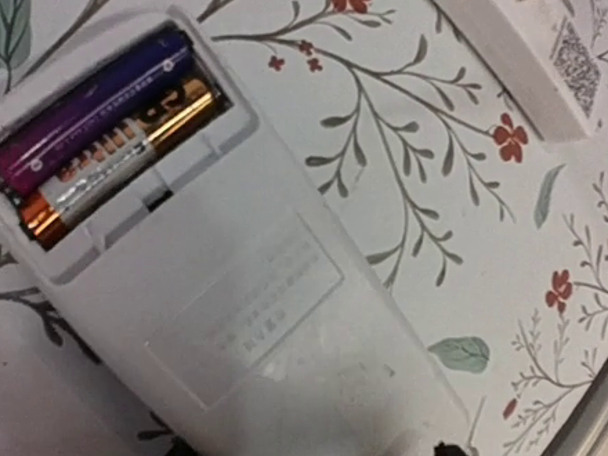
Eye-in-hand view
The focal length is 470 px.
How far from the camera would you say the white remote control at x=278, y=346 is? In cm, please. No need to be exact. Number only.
9
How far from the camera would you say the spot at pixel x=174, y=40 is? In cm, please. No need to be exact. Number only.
8
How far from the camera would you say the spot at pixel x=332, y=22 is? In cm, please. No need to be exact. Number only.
12
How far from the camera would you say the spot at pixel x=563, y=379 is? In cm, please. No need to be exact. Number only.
17
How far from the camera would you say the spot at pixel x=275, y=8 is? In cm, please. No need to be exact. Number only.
11
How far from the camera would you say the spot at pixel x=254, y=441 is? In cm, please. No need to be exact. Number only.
9
